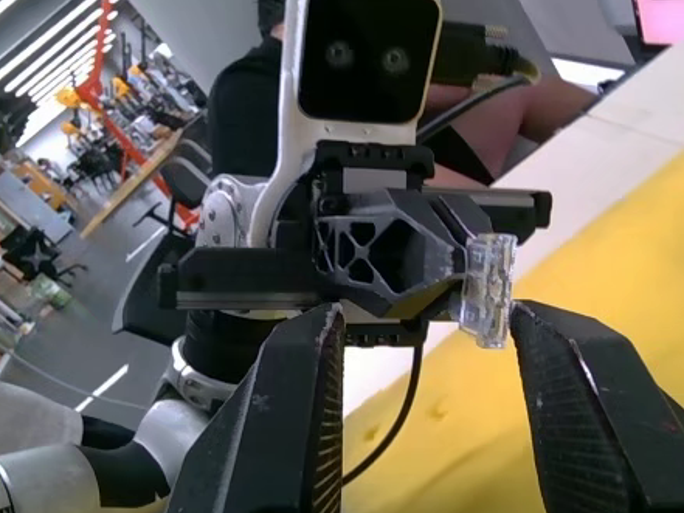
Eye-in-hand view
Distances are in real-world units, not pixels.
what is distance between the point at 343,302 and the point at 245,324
0.154 m
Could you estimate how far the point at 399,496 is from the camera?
0.401 m
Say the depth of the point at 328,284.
0.171 m
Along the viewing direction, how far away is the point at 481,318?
0.097 m
